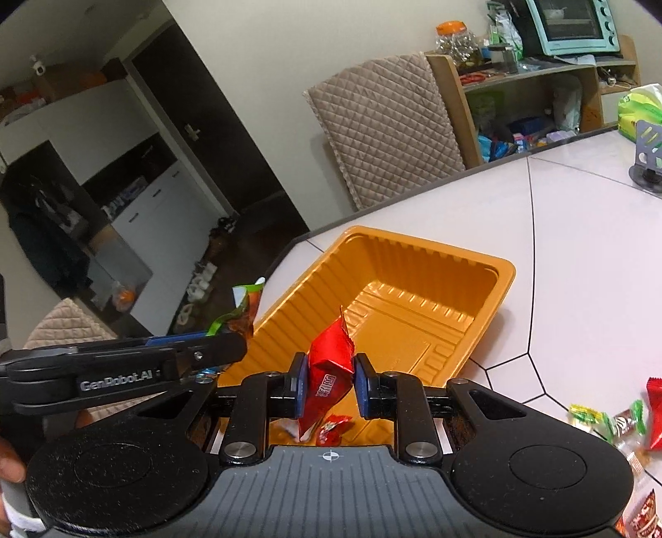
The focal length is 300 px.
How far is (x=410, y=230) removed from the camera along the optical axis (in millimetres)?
438

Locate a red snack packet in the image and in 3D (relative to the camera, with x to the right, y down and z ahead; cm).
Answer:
(329, 364), at (0.0, 3.3, 12.7)

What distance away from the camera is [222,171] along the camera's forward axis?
276.4cm

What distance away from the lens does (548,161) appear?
1.309 feet

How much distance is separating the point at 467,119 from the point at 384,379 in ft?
3.058

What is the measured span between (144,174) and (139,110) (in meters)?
0.684

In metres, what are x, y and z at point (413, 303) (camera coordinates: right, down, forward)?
(0.095, 0.020, 0.339)

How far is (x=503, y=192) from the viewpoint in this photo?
39.9cm

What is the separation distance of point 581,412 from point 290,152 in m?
1.315

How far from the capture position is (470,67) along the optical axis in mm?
778

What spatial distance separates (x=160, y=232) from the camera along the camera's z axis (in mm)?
2107

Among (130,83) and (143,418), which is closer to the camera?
(143,418)

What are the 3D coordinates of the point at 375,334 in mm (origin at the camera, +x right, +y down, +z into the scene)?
(51, 54, 334)

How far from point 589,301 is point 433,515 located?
12.22 inches

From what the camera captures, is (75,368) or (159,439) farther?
(75,368)

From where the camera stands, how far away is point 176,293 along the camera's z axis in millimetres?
2128

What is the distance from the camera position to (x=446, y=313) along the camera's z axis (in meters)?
0.308

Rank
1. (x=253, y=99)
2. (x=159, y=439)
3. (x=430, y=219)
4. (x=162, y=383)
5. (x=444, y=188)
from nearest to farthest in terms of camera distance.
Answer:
1. (x=159, y=439)
2. (x=162, y=383)
3. (x=430, y=219)
4. (x=444, y=188)
5. (x=253, y=99)

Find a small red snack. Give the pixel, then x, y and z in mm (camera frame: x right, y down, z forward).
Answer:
(333, 428), at (4, 130, 261)
